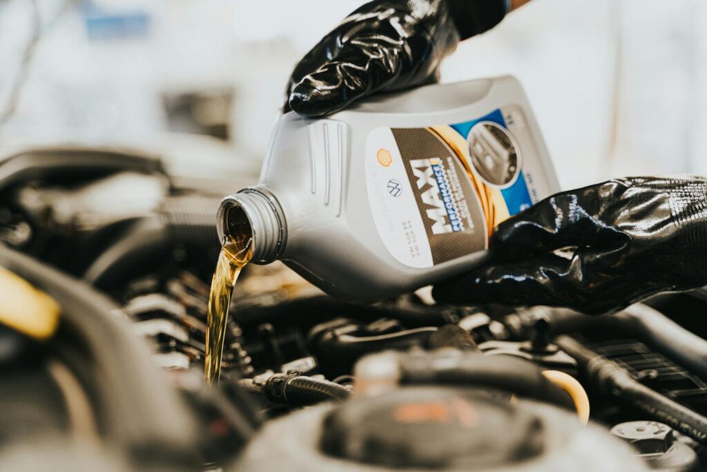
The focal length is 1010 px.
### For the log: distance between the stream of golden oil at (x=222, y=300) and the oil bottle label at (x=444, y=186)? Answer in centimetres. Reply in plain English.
A straight line from the stream of golden oil at (x=222, y=300) to the oil bottle label at (x=444, y=186) would be 22.1 cm long.

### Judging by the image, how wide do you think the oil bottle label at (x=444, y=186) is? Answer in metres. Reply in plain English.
Side to side, the width of the oil bottle label at (x=444, y=186) is about 0.121 m.

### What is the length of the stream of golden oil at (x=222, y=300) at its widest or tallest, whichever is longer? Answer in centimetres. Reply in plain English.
The span of the stream of golden oil at (x=222, y=300) along its longest direction is 12.6 cm.

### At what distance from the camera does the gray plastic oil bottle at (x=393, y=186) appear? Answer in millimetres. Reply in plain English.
The range from the camera to the gray plastic oil bottle at (x=393, y=186) is 872 mm.

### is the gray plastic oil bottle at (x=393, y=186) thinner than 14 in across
yep

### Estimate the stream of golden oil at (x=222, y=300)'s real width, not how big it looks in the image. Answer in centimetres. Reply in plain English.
The width of the stream of golden oil at (x=222, y=300) is 1.7 cm.

